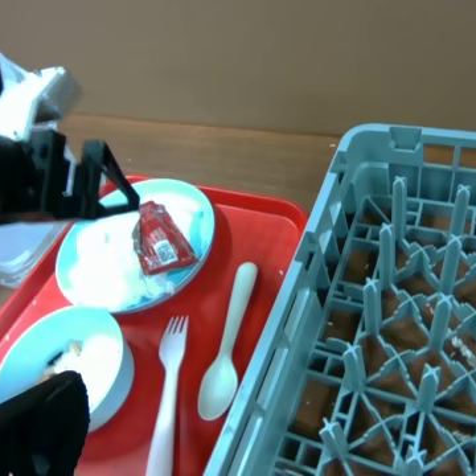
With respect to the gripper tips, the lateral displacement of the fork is 4.5 inches to the left.
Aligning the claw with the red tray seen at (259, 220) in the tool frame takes 1.5 inches to the left and 4.5 inches down.
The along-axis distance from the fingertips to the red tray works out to 14.8 inches.
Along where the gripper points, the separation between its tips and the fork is 9.7 inches.
